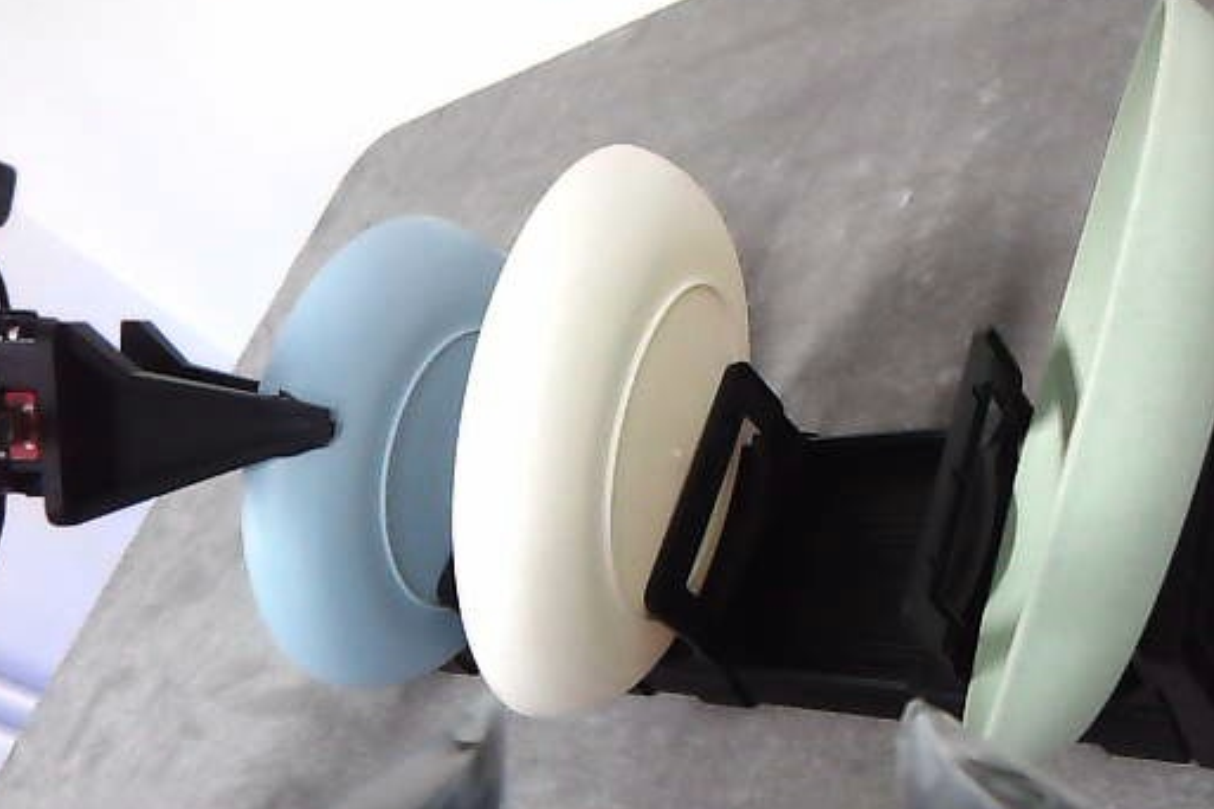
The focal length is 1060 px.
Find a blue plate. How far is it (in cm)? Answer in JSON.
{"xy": [349, 519], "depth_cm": 38.8}
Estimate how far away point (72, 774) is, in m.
0.72
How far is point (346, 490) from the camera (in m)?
0.39
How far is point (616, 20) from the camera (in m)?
0.82
